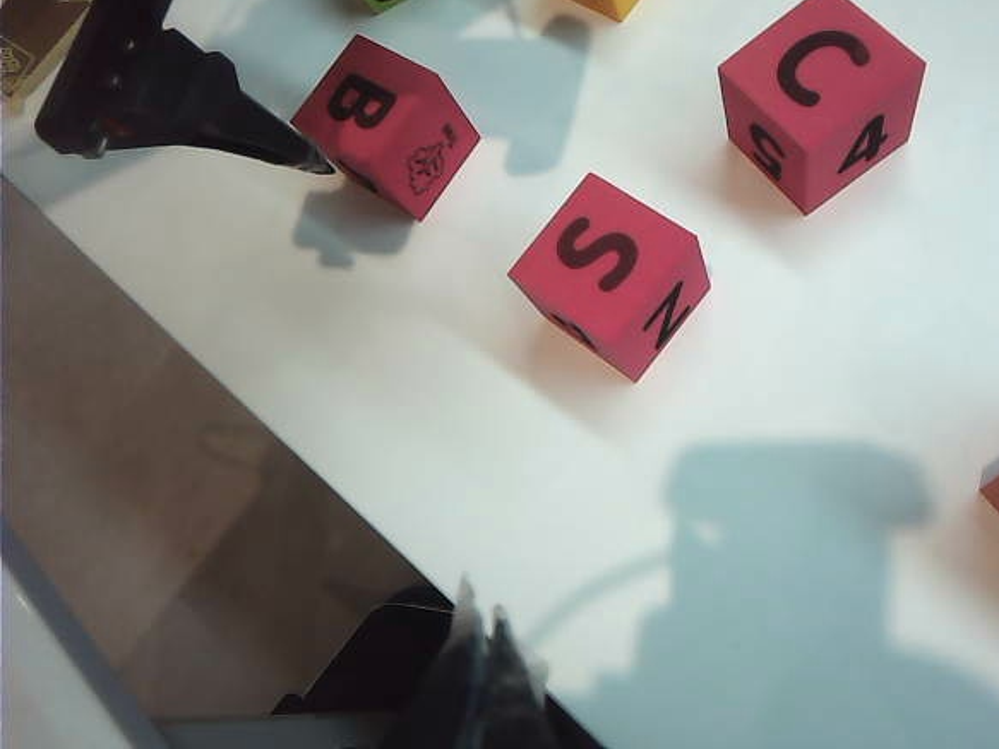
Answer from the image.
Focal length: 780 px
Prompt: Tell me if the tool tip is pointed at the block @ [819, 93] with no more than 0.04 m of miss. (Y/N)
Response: N

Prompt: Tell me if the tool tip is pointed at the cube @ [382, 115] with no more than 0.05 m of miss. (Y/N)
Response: N

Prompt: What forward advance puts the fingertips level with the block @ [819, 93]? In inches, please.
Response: Approximately 8.6 in.

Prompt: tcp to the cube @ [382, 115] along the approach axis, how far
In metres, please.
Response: Looks like 0.267 m.

